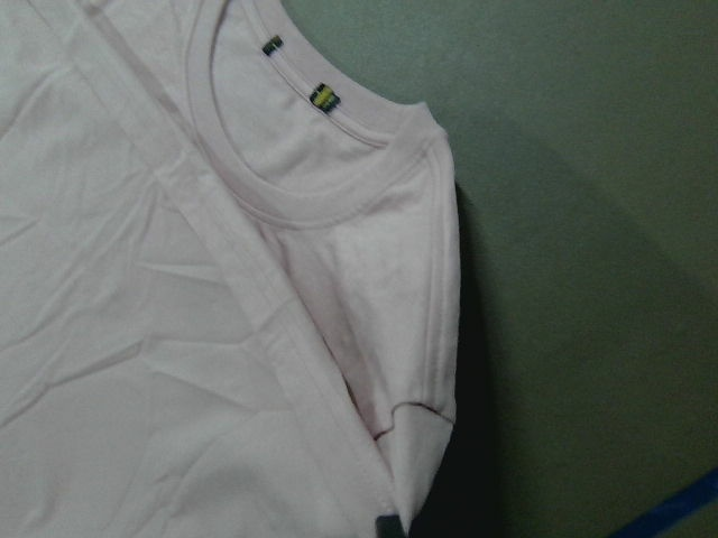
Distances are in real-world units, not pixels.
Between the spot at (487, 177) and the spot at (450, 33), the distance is 3.4 inches.
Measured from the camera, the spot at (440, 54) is 11.4 inches away.
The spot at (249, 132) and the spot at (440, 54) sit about 4.6 inches from each other.
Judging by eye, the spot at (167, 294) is 12.0 inches from the camera.
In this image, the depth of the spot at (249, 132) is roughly 11.9 inches.
